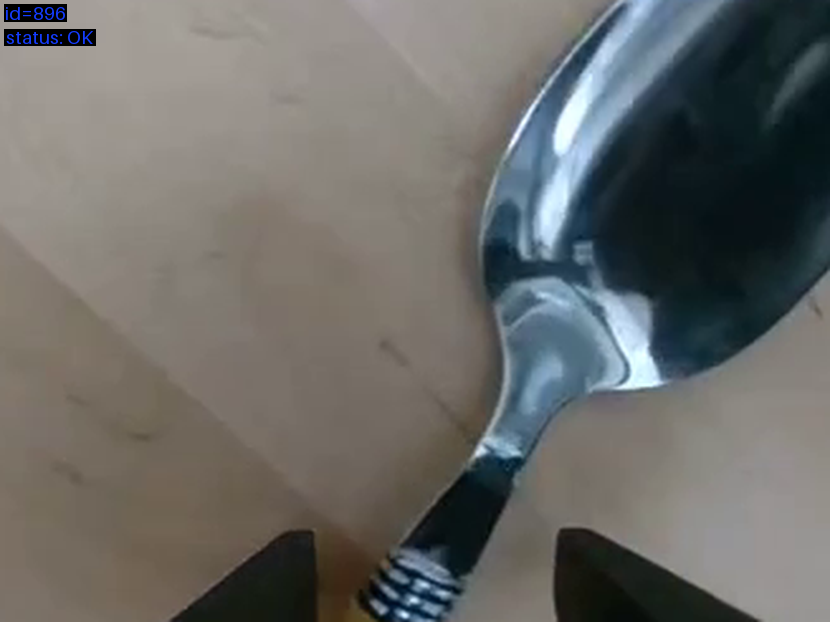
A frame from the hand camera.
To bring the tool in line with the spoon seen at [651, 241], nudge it right.
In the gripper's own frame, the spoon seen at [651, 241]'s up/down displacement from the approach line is 4.1 cm up.
